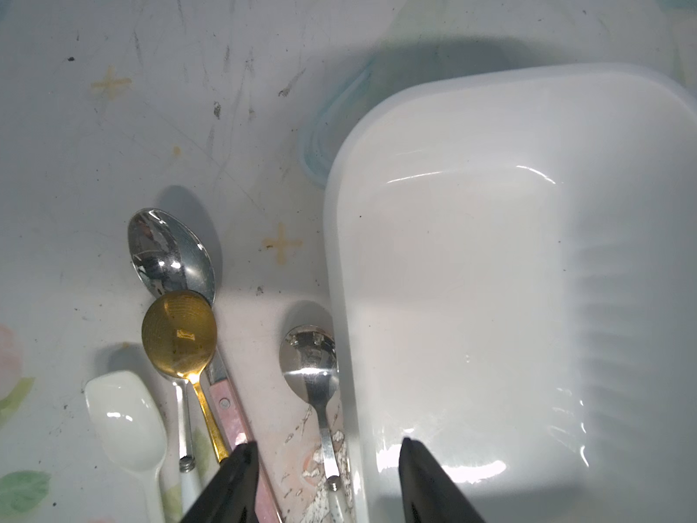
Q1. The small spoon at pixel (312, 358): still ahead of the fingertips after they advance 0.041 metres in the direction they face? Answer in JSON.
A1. {"answer": true}

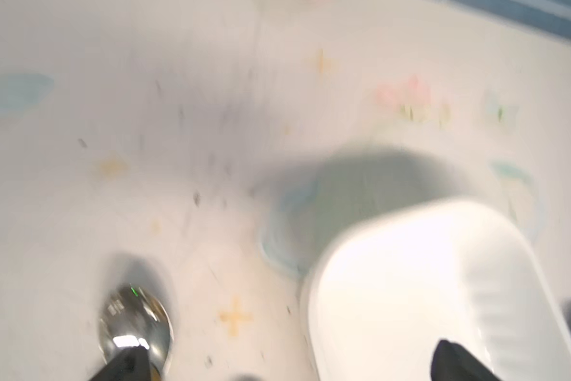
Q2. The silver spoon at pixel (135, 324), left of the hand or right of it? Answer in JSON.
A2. {"answer": "left"}

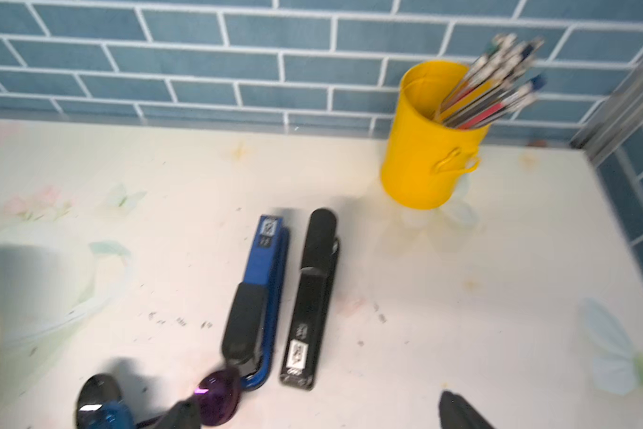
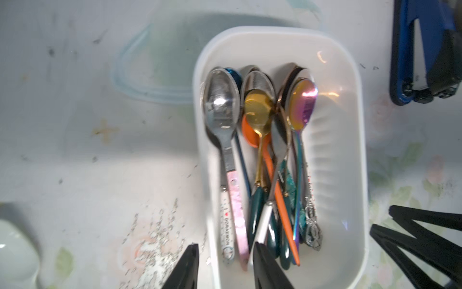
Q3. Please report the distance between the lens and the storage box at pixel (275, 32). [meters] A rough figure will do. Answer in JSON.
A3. {"answer_m": 0.14}

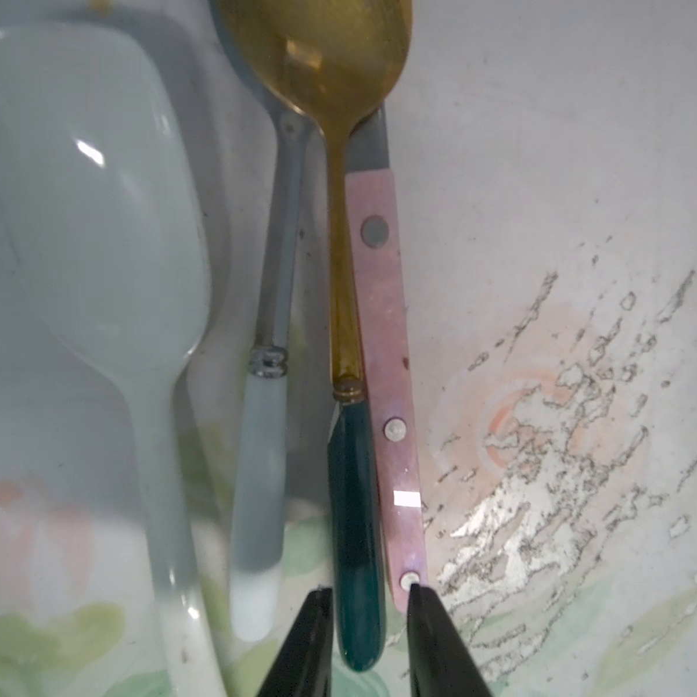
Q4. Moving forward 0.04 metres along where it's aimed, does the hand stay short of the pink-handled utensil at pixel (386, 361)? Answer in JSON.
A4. {"answer": false}

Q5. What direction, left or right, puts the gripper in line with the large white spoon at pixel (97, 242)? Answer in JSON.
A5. {"answer": "left"}

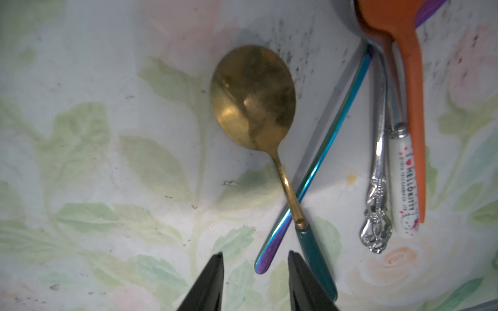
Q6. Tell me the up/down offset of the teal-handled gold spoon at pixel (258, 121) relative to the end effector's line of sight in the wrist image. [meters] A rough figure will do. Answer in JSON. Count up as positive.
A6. {"up_m": 0.06}

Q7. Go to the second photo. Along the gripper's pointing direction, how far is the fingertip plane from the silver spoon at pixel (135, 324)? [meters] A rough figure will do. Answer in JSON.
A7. {"answer_m": 0.07}

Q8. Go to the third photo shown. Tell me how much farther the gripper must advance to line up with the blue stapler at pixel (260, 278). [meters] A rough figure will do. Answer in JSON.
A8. {"answer_m": 0.17}

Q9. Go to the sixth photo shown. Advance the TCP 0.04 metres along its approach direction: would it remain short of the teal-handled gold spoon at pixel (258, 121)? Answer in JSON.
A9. {"answer": false}

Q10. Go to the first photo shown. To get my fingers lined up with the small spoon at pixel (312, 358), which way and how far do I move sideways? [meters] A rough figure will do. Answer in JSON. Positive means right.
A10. {"right_m": -0.01}

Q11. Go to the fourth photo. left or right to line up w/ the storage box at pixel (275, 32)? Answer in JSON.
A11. {"answer": "right"}

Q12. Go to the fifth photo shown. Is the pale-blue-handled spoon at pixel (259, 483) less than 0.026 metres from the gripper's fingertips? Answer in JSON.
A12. {"answer": false}

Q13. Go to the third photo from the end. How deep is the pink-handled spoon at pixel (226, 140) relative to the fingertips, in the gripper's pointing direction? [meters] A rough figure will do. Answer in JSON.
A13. {"answer_m": 0.10}

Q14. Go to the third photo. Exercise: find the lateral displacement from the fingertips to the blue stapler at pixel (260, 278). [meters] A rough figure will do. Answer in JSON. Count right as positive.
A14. {"right_m": -0.04}

